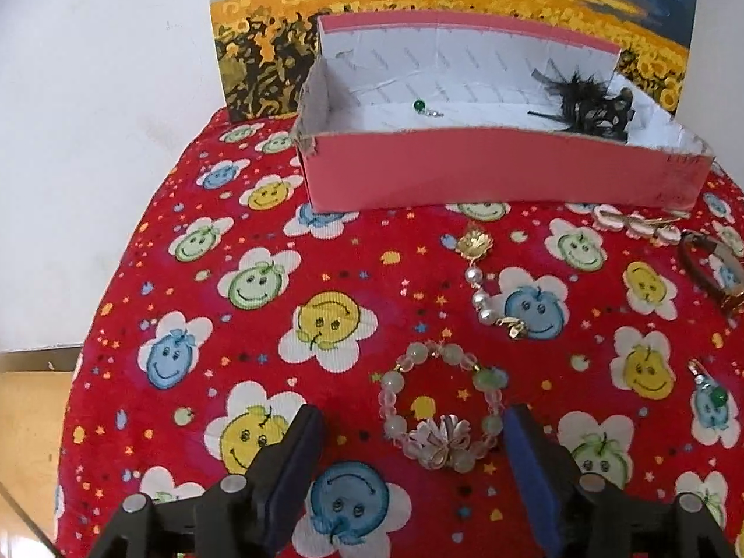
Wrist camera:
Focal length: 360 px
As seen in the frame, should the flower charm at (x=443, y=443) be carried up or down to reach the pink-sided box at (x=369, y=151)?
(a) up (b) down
(a)
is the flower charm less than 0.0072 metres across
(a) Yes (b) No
(b)
